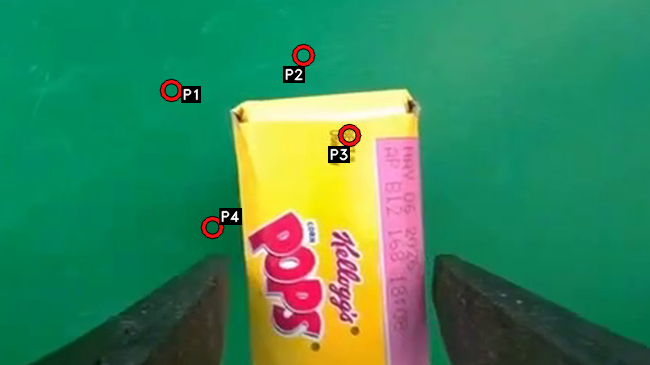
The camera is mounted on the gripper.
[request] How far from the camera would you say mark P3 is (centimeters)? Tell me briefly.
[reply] I'd estimate 10.0 centimetres.
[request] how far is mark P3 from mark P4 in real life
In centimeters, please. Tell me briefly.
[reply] About 13.8 centimetres.
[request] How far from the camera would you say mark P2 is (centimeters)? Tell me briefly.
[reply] It's about 22.9 centimetres away.
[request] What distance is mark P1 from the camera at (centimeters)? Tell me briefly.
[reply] Roughly 22.0 centimetres.
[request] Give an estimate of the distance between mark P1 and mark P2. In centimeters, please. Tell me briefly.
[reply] Best guess: 6.3 centimetres.
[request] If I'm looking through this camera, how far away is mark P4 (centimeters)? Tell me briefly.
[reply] Somewhere near 22.2 centimetres.
